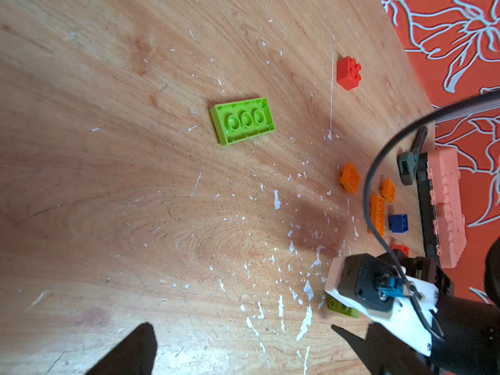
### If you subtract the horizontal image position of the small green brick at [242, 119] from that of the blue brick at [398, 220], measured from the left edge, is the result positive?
yes

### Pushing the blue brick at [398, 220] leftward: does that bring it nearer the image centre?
yes

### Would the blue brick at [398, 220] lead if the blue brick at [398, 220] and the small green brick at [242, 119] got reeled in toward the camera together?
no

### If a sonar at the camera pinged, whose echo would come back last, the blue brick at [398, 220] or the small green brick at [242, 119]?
the blue brick

